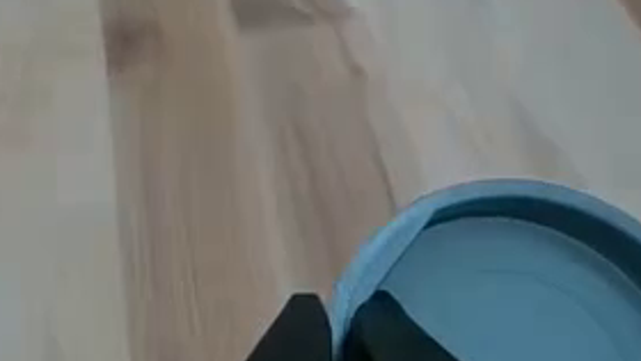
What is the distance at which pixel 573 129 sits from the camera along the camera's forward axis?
22.9 centimetres

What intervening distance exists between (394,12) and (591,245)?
0.154 metres

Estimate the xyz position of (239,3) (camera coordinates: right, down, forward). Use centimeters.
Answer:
(-2.8, -6.1, 25.4)

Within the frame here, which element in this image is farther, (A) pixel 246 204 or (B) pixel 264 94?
(B) pixel 264 94

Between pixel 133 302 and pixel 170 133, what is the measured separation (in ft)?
0.186

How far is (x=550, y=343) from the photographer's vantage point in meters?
0.112

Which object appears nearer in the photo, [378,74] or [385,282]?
[385,282]

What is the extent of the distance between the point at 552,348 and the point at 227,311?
96mm

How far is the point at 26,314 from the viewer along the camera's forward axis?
0.184 m

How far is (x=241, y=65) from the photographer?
0.238 meters

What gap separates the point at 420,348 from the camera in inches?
3.33

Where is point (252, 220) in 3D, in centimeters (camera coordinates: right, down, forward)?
(-1.9, 1.1, 20.4)

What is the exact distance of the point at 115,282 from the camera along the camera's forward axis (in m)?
0.190

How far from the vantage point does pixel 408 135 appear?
224 mm

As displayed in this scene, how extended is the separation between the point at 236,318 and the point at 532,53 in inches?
5.21

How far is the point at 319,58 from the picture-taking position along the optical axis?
241 millimetres

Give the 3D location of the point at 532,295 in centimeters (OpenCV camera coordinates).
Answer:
(3.2, 1.8, 11.4)

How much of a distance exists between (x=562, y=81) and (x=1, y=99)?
0.581 ft

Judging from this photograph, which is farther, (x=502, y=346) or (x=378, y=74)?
(x=378, y=74)

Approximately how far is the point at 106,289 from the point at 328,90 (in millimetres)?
93

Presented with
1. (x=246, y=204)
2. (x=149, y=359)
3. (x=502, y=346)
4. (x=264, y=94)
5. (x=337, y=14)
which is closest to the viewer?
(x=502, y=346)

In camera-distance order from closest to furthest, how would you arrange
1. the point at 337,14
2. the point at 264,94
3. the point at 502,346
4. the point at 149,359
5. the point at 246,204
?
the point at 502,346
the point at 149,359
the point at 246,204
the point at 264,94
the point at 337,14

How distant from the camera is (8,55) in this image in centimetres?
23.5
